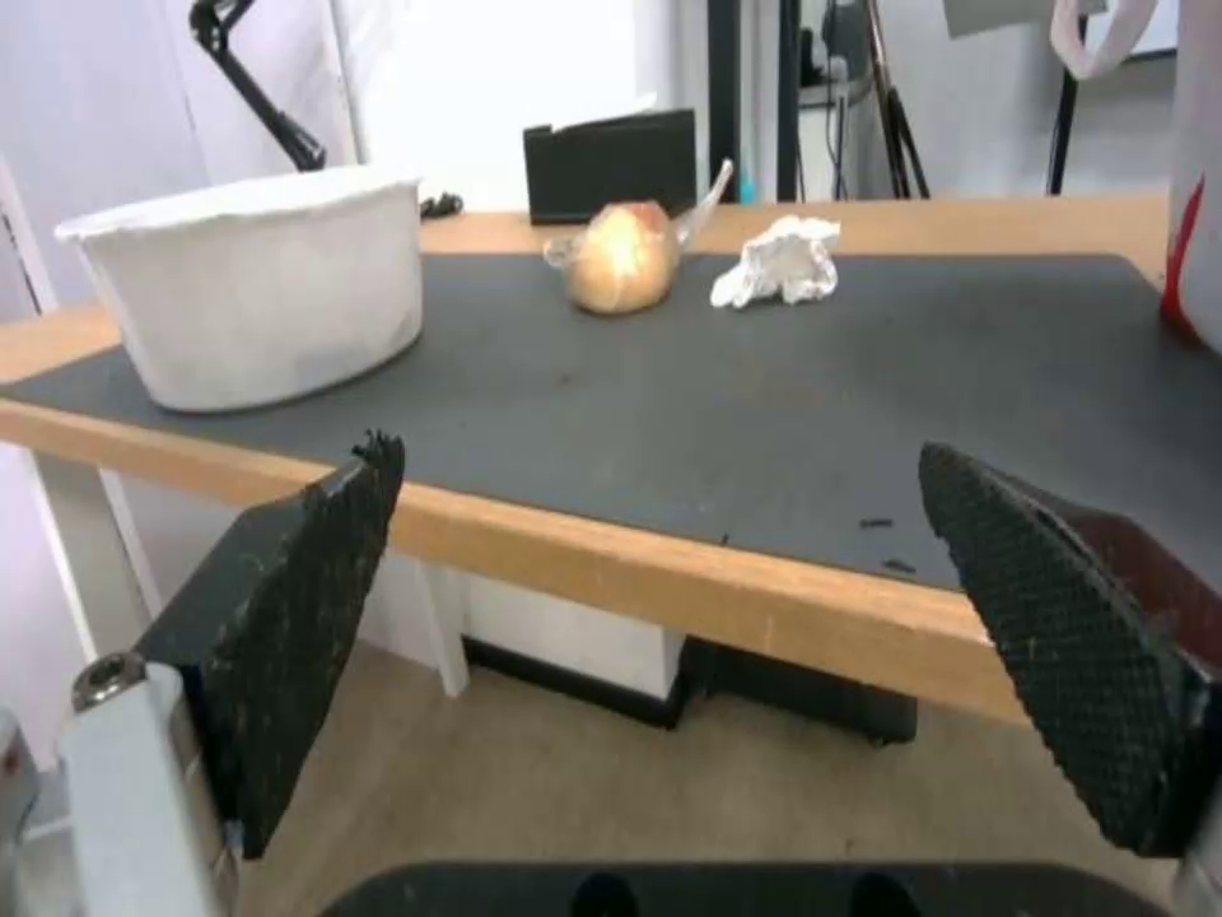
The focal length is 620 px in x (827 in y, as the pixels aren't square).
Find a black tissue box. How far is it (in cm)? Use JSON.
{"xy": [583, 167], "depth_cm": 84.1}
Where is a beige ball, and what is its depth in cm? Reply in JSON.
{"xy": [625, 259], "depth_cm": 46.7}
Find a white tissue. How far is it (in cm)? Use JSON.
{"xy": [787, 259], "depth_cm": 45.5}
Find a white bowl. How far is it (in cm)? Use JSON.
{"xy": [261, 291], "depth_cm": 36.9}
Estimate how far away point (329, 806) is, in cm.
115.4
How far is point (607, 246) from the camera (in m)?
0.470
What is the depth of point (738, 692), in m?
1.301
